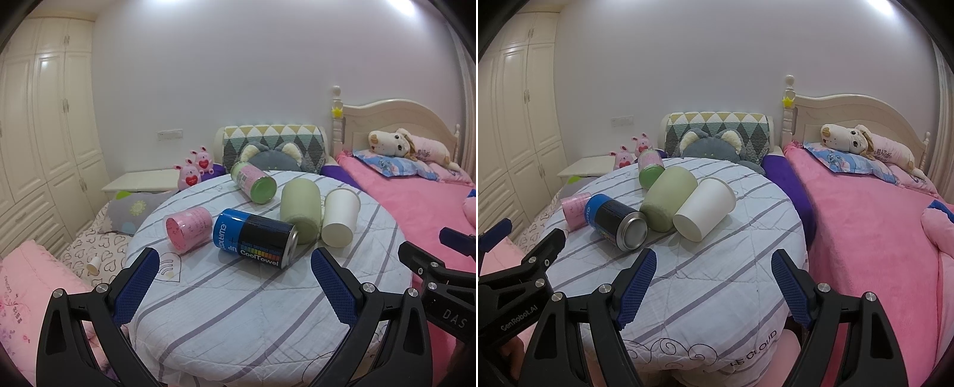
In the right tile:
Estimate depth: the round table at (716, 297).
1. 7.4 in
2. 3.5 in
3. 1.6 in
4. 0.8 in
1
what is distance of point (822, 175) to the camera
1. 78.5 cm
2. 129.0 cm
1
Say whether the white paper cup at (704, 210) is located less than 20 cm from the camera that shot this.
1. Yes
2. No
2
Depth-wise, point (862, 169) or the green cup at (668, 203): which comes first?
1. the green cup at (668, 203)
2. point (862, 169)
1
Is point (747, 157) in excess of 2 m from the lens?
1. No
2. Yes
1
